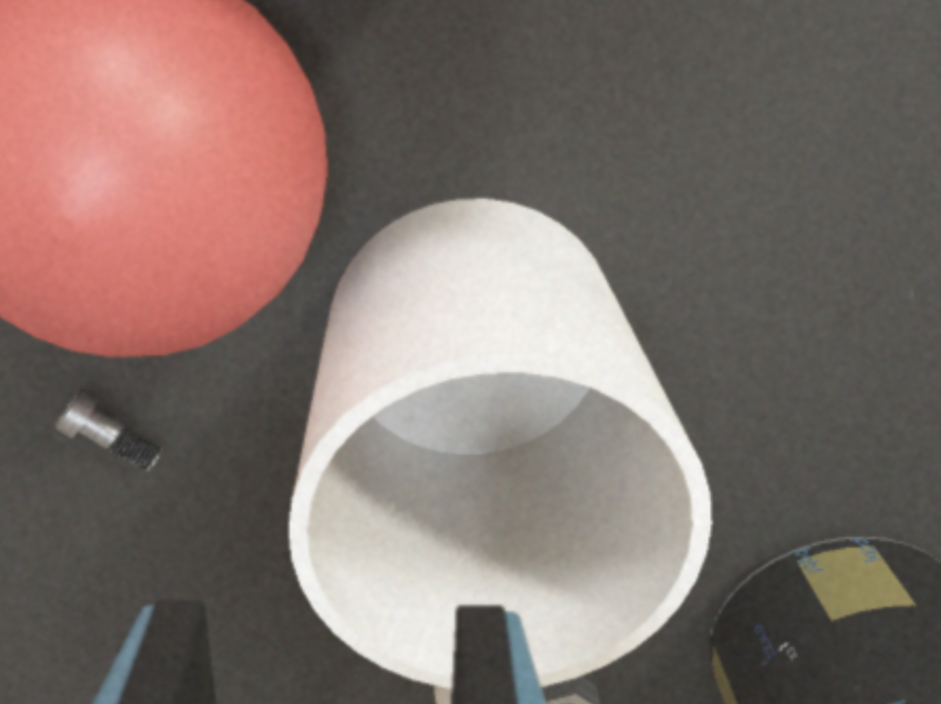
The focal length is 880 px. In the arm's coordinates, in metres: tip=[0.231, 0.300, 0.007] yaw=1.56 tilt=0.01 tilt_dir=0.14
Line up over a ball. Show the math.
Ball: at (117, 153)
Going straight down, the gripper lands at: (365, 349)
Error right in the image ≈ -0.033 m
Error up in the image ≈ 0.066 m
Image right, in the arm's axes = (cos(yaw), sin(yaw)) = (cos(1.56), sin(1.56)) = (0.011, 1.000)
Image up, in the arm's axes = (-sin(yaw), cos(yaw)) = (-1.000, 0.011)
Move = error right × image right + error up × image up = -0.033 × (0.011, 1.000) + 0.066 × (-1.000, 0.011) = (-0.066, -0.032) m
Target = tip + move = (0.231, 0.300) + (-0.066, -0.032) = (0.165, 0.268) m
Length of the move = √((-0.066)² + (-0.032)²) = 0.073 m
Already lined up (within 0.02 m)? 0.073 ≥ 0.02, so no
